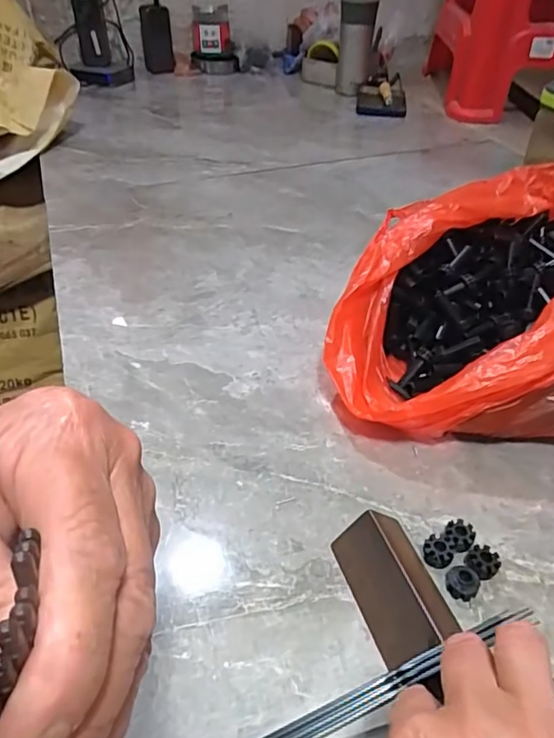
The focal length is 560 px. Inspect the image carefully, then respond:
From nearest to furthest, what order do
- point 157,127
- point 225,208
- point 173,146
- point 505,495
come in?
point 505,495 → point 225,208 → point 173,146 → point 157,127

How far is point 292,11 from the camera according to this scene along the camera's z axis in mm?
1450

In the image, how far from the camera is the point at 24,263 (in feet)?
3.379

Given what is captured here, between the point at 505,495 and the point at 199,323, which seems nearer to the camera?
the point at 505,495

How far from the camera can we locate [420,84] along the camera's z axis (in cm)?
129.8

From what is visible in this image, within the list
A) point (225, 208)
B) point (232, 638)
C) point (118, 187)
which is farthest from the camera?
point (118, 187)

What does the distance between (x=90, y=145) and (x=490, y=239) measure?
2.592ft

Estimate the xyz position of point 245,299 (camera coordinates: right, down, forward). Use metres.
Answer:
(-0.033, -0.074, 0.596)

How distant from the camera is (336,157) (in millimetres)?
958

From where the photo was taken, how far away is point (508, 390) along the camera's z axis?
0.391 meters

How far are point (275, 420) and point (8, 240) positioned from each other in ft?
2.496

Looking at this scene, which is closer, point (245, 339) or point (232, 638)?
point (232, 638)

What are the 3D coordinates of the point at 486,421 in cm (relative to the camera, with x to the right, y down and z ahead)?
(15.4, 3.9, 41.3)

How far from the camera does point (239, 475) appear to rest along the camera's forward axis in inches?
16.28

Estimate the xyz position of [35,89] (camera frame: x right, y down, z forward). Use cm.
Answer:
(-44.9, -52.2, 104.0)

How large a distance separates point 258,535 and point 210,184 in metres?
0.621

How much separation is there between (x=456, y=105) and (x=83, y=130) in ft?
2.376

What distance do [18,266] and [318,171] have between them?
57.3 cm

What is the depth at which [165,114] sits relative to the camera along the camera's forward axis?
1136 millimetres

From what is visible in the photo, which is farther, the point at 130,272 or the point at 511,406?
the point at 130,272

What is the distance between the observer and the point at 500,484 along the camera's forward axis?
41.1 cm

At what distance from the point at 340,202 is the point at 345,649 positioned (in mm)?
625

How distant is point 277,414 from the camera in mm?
464
